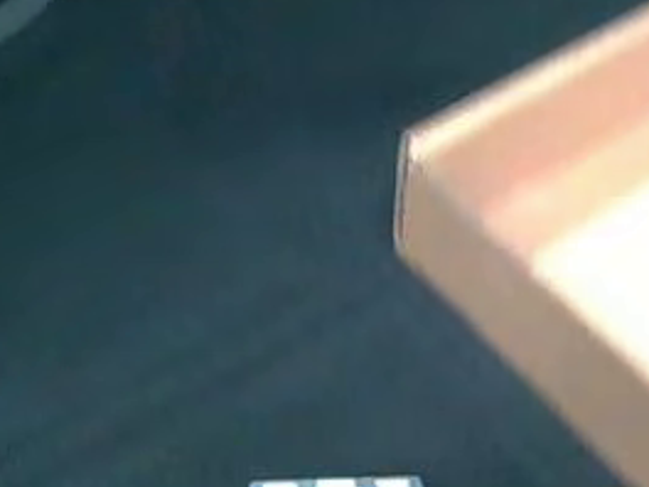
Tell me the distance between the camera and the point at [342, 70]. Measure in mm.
That's 321 millimeters.

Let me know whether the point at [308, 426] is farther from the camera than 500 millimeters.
no

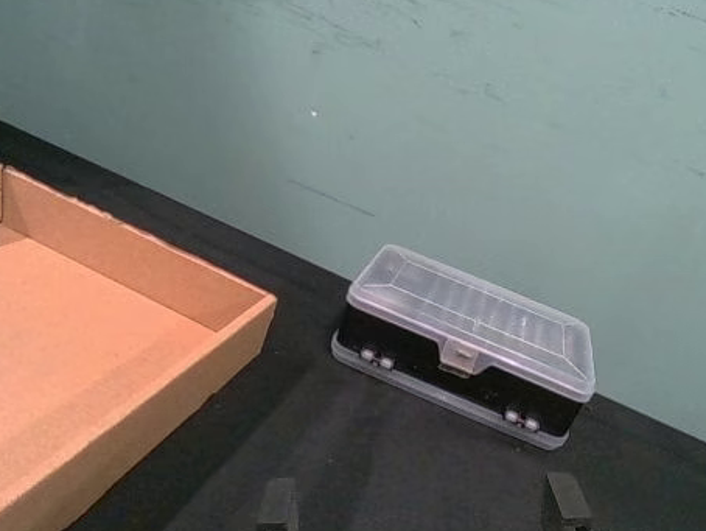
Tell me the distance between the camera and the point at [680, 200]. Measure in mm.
That's 616 millimeters.

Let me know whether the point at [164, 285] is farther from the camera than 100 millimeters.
yes

